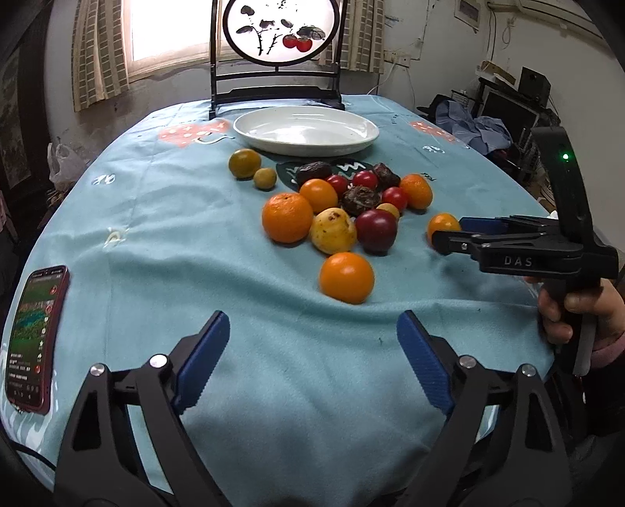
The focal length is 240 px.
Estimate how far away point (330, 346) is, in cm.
14.4
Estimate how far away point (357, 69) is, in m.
0.92
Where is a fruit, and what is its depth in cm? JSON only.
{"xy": [346, 275], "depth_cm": 15.8}
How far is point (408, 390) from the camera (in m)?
0.12
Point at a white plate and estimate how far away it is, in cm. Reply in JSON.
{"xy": [300, 131], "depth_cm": 41.8}
